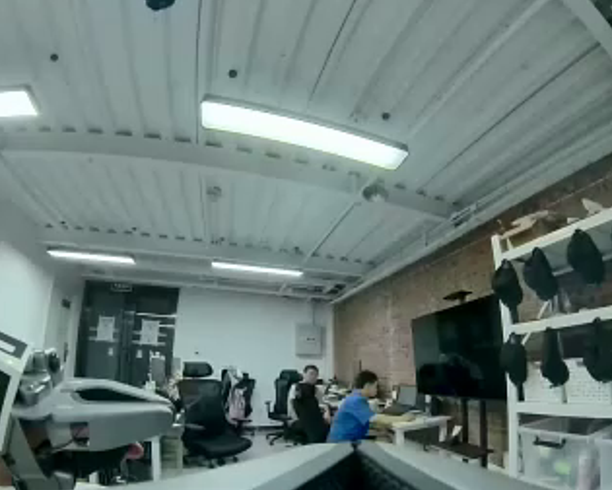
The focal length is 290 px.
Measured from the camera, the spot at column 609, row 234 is 93.2 cm away.
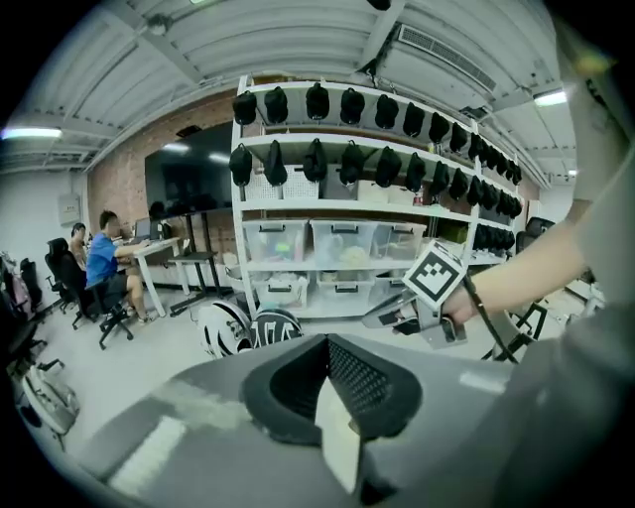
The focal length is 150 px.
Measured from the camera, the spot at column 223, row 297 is 148.3 cm away.
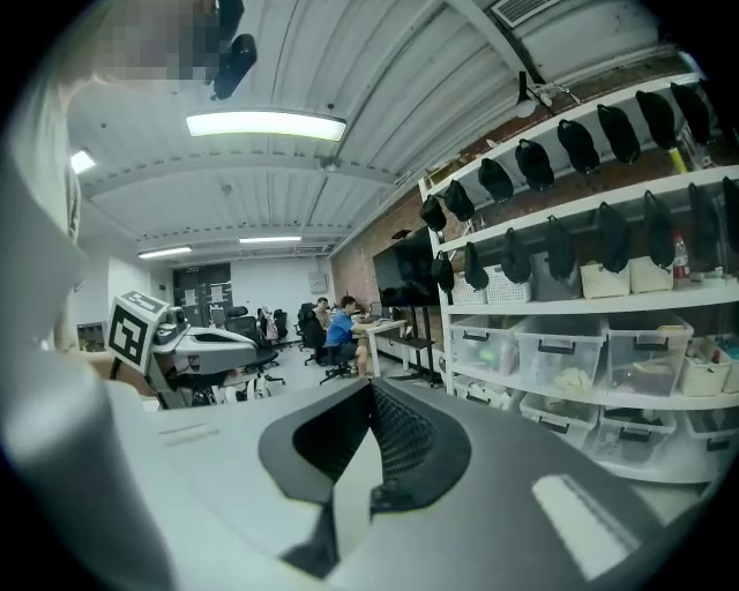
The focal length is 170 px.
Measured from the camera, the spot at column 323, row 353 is 222.6 cm away.
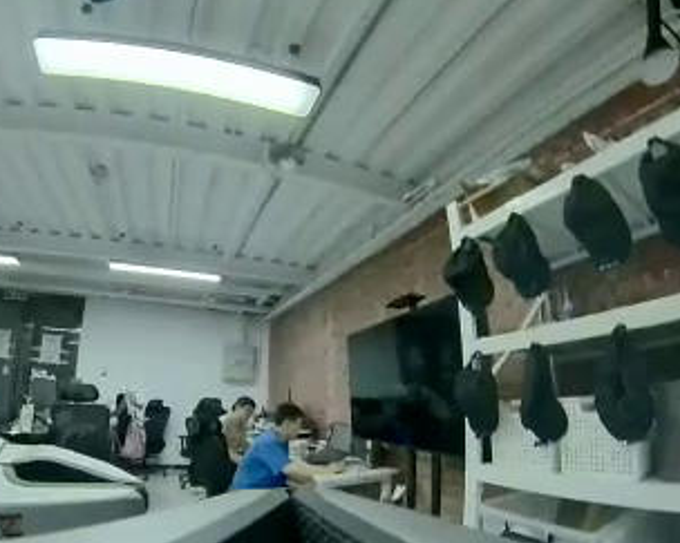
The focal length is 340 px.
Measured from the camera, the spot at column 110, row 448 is 210.6 cm away.
